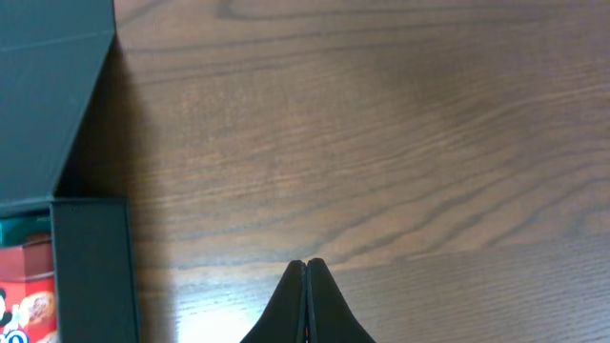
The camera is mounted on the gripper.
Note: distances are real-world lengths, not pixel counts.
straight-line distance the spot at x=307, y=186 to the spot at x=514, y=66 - 21.2 cm
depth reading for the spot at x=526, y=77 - 27.0 cm
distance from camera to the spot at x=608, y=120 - 26.2 cm
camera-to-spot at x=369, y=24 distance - 28.4 cm
